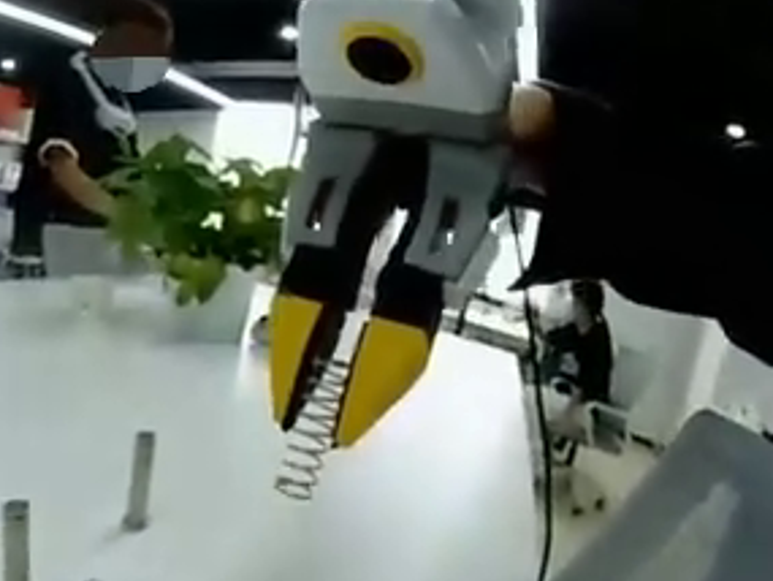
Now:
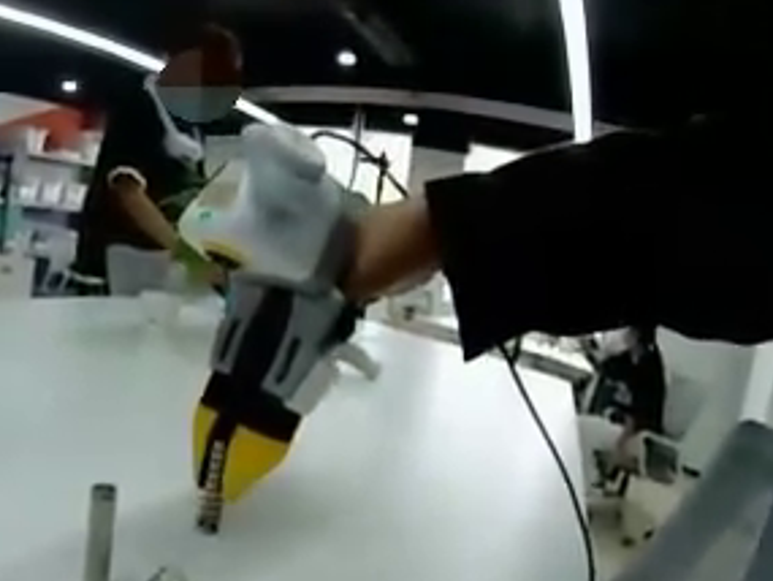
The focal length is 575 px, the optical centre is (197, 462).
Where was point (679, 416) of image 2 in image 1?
[626, 386]
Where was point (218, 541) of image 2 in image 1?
[145, 547]
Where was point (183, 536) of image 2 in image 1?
[108, 542]
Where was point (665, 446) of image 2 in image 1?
[613, 415]
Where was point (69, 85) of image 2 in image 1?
[7, 63]
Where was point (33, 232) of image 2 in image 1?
out of view
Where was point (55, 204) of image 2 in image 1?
out of view
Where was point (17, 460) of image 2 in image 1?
out of view
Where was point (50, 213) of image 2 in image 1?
out of view
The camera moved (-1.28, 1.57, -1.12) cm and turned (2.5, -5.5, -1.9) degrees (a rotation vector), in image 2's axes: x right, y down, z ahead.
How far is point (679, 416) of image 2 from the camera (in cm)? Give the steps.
Match in image 1: (626, 386)
Lens distortion: too large to triangulate
Depth by eye ≈ 292.6 cm
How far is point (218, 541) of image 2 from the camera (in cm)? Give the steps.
Match in image 1: (145, 547)
Lens distortion: small
Without the rotation = (145, 547) rotated by (-2.5, 5.5, 1.9) degrees = (197, 572)
Shift in y = 572 − 541 = 31 px
Pixels from centre = 572 − 462 = 110 px
Depth = (focal length × move down − pixels from centre × move ahead) ÷ shift = (575 × 1.57 − 110 × (-1.12)) ÷ 31 = (902.75 − (-123.2)) ÷ 31 = 1025.95 ÷ 31 = 33.1 cm
